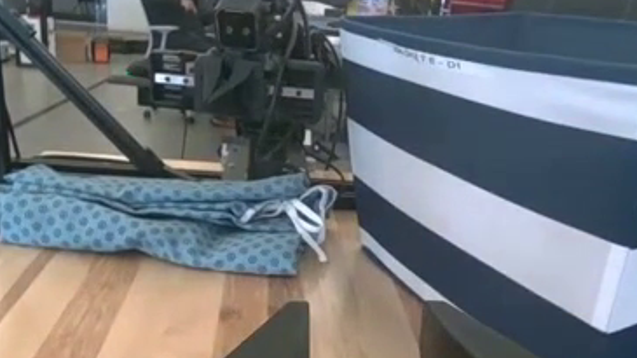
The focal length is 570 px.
> From this vantage point, how far off is the spot at x=164, y=290? No need to be exact.
Seen from the camera, the spot at x=164, y=290 lies at a depth of 52 centimetres.
> Can you tell me whether the spot at x=522, y=198 or the spot at x=168, y=294 is closer to the camera?
Out of the spot at x=522, y=198 and the spot at x=168, y=294, closest to the camera is the spot at x=522, y=198.
> The spot at x=414, y=56 — depth? No need to be exact.
In camera coordinates, the spot at x=414, y=56 has a depth of 46 centimetres.
